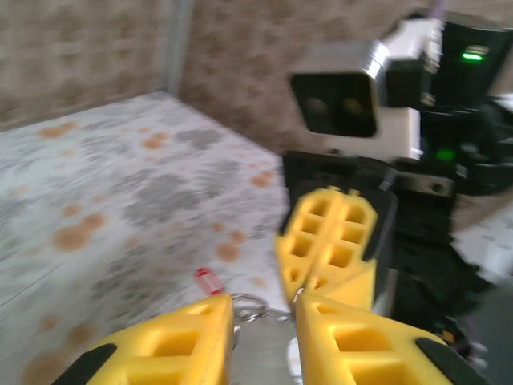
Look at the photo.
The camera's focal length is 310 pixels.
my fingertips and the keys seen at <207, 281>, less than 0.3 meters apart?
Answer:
no
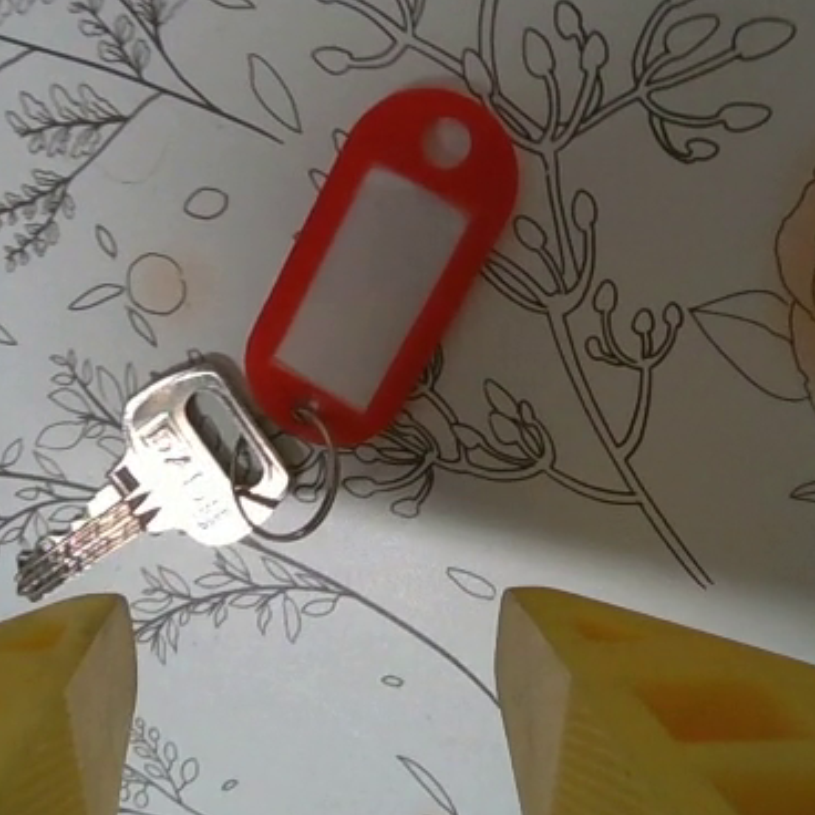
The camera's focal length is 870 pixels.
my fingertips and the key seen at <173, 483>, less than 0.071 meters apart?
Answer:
yes
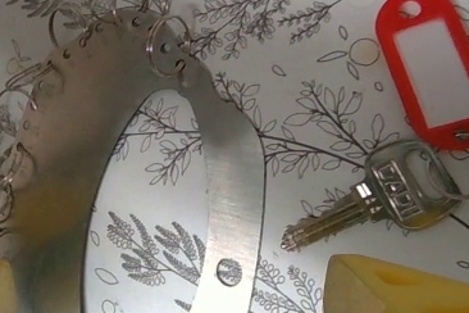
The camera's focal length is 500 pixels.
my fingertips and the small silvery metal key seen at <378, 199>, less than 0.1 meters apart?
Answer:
yes
